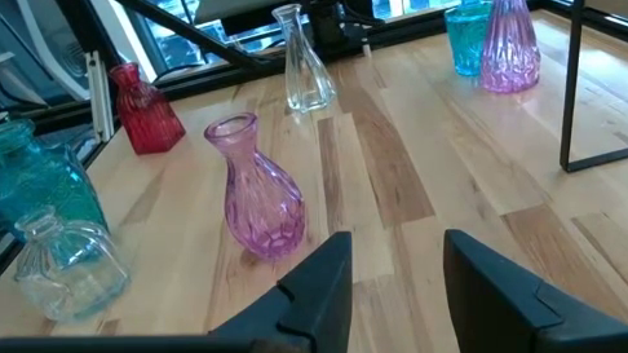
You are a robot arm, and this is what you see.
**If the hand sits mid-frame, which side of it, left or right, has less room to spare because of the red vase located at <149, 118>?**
left

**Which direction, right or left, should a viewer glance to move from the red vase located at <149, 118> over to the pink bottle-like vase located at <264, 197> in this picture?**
right

